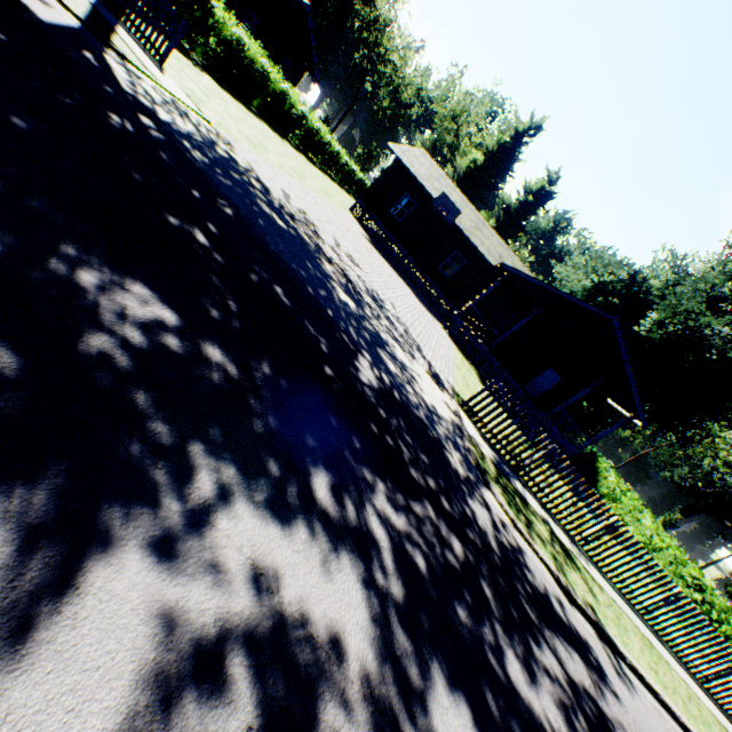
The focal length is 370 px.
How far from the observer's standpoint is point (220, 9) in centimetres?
1562

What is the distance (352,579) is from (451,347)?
15.9 m

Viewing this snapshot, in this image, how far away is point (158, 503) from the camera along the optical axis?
2.12 m

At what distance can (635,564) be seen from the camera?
9688mm

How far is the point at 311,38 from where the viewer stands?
2689 cm

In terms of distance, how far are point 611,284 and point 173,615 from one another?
40.5 m

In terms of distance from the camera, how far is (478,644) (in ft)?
11.7

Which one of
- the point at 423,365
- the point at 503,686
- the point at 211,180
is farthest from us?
the point at 423,365

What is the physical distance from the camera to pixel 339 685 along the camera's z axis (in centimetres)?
222

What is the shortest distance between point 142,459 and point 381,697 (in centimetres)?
217

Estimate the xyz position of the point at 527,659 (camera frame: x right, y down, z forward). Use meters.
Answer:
(1.80, 3.26, 4.06)

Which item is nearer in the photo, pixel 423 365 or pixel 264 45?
pixel 423 365

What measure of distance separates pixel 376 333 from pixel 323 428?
15.2 ft

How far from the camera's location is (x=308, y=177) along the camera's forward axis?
19.4 metres

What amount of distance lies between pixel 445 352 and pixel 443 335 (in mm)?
3618

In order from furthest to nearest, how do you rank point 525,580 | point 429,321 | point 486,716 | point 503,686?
1. point 429,321
2. point 525,580
3. point 503,686
4. point 486,716

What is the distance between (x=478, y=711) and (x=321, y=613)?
173cm

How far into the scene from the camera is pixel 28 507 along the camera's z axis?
167cm

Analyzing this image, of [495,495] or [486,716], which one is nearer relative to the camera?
[486,716]

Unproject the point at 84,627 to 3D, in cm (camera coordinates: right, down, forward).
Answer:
(-119, 110, 154)

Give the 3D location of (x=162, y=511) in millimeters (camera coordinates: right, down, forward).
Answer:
(-1170, 840, 2109)

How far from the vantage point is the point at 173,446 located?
2443mm

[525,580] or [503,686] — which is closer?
[503,686]
